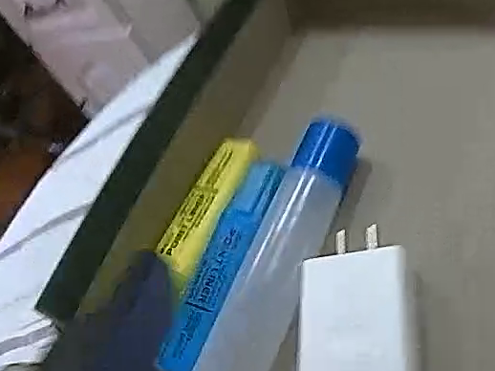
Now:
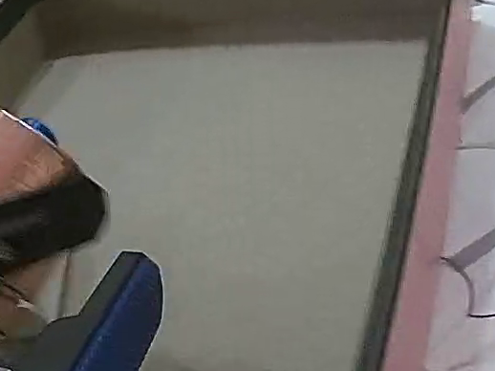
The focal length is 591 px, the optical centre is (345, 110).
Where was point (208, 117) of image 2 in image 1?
out of view
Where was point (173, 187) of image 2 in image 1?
out of view
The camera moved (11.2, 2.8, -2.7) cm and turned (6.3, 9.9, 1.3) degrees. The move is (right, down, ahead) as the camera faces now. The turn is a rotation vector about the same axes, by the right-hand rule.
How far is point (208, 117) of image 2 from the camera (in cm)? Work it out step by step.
Same point in image 1: out of view, so can't triangulate
Estimated depth ≈ 28.6 cm
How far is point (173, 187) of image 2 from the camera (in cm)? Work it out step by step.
Same point in image 1: out of view, so can't triangulate
Estimated depth ≈ 25.6 cm
